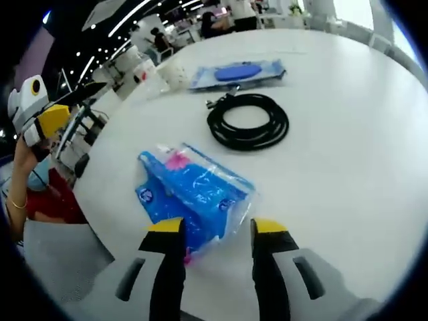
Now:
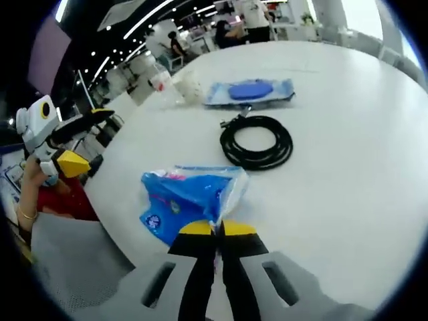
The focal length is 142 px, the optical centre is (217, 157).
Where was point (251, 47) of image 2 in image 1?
[237, 35]
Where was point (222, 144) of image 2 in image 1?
[209, 124]
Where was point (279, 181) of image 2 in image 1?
[276, 160]
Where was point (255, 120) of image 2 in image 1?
[245, 99]
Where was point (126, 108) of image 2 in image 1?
[112, 105]
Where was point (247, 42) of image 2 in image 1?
[233, 32]
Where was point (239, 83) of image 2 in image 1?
[225, 66]
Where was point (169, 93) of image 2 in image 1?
[153, 82]
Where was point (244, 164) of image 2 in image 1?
[235, 144]
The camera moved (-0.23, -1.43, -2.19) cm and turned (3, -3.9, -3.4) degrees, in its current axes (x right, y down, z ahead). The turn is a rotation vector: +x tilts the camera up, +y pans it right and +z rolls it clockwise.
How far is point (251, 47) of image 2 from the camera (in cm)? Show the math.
Match in image 1: (237, 35)
Lens distortion: too large to triangulate
Estimated depth ≈ 63.7 cm
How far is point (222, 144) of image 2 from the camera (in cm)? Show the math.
Match in image 1: (209, 124)
Lens distortion: small
Corrected for the turn = (209, 124) rotated by (-3, 3.9, 3.4) degrees = (220, 132)
Shift in y = 132 − 144 = -12 px
Pixels from centre = 132 − 157 = -25 px
Depth = (focal length × move down − pixels from centre × move ahead) / shift = (142 × (-1.43) − (-25) × (-2.19)) / (-12) = (-203.06 − 54.75) / (-12) = -257.81 / (-12) = 21.5 cm
